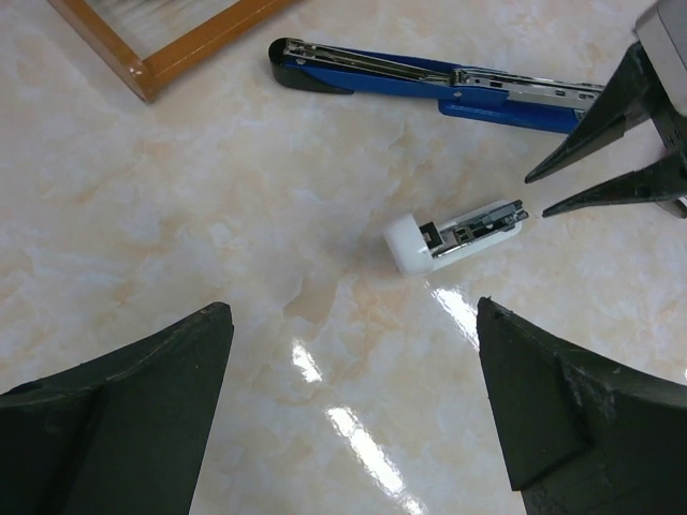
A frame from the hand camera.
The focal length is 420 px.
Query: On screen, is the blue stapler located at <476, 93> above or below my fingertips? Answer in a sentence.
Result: In the picture, the blue stapler located at <476, 93> is above the fingertips.
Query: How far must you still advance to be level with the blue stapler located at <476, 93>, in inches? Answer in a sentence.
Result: The along-axis distance from the fingertips to the blue stapler located at <476, 93> works out to 9 inches.
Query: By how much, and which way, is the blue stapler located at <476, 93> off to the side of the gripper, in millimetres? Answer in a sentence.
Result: Measured sideways from the fingers, the position of the blue stapler located at <476, 93> is 96 millimetres right.
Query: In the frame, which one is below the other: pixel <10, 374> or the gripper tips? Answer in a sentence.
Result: Pixel <10, 374> appears below the gripper tips in the frame.
